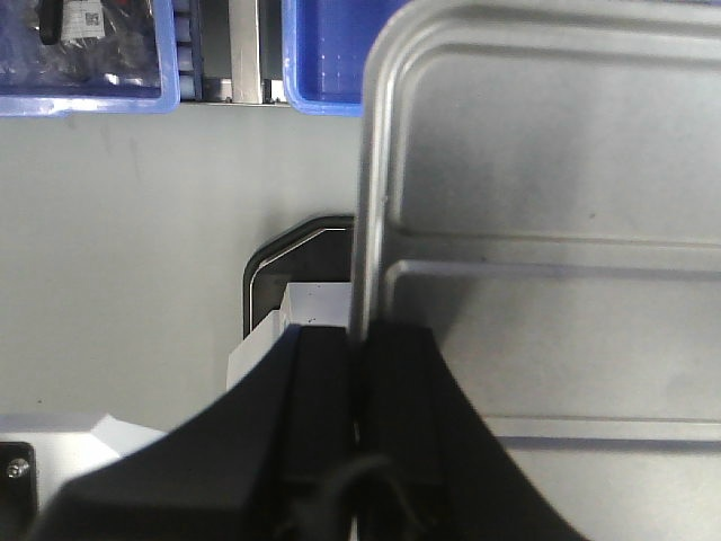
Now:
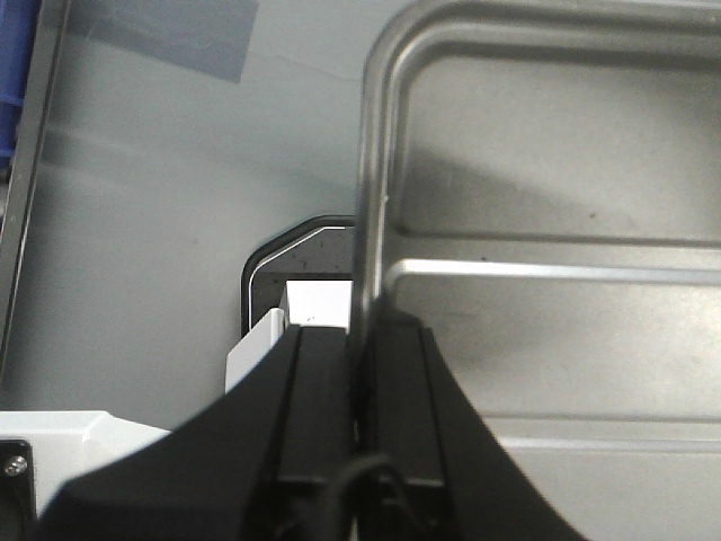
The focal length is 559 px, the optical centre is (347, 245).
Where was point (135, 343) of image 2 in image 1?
[137, 345]
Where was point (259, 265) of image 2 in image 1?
[260, 267]
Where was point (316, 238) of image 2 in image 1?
[316, 239]
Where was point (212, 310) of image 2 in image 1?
[213, 312]
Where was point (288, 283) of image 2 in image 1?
[289, 284]
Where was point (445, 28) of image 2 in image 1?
moved
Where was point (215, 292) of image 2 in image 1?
[216, 294]
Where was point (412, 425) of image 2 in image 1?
on the gripper
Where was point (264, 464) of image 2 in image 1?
on the gripper
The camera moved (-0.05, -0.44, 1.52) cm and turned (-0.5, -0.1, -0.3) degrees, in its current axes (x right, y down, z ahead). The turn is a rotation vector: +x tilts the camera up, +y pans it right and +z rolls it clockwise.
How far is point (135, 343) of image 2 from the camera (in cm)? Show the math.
Same point in image 1: (137, 345)
Lens distortion: small
With the camera's turn undone = (137, 345) rotated by (0.5, 0.1, 0.3) degrees = (138, 339)
Shift in y = 339 - 343 = -4 px, too small to triangulate
Depth by eye ≈ 99.4 cm
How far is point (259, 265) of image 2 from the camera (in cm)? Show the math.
Same point in image 1: (260, 267)
Lens distortion: small
With the camera's turn undone = (260, 267) rotated by (0.5, 0.1, 0.3) degrees = (261, 262)
Shift in y = 262 - 265 = -3 px, too small to triangulate
Depth by eye ≈ 88.7 cm
